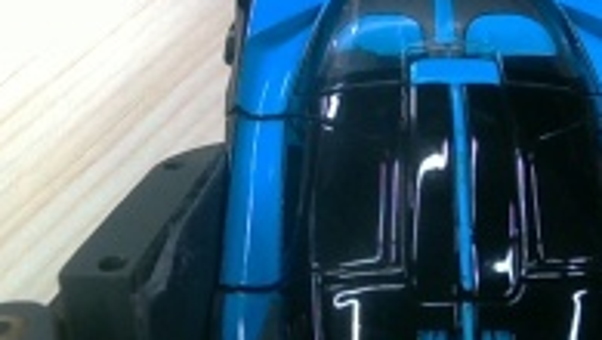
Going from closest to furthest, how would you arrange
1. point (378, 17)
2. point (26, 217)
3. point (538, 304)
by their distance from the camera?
1. point (538, 304)
2. point (378, 17)
3. point (26, 217)

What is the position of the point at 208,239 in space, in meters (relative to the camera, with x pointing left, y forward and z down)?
(0.010, 0.080, 0.008)

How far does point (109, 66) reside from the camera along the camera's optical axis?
20.1cm

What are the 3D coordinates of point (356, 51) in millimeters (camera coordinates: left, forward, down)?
(-7, 86, -15)

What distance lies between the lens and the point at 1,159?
7.49 inches

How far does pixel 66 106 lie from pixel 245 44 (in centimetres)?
11.9

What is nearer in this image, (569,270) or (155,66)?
(569,270)

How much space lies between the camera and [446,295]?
2.73 inches

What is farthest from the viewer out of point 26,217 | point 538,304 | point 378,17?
point 26,217

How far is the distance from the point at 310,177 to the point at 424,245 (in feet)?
0.052

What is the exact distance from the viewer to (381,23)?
0.089 meters

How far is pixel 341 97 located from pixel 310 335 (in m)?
0.028

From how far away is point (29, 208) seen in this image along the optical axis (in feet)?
0.600

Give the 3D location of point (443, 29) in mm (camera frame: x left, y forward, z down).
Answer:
(-19, 86, -19)

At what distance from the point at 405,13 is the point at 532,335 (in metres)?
0.045

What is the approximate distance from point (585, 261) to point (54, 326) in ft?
0.177

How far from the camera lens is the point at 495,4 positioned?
0.088m

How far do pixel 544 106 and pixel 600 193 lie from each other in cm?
1.2

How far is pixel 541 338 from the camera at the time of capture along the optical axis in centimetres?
6.8

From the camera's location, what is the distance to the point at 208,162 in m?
0.087

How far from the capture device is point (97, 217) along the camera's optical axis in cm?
18.0

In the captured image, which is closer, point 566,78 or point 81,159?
point 566,78
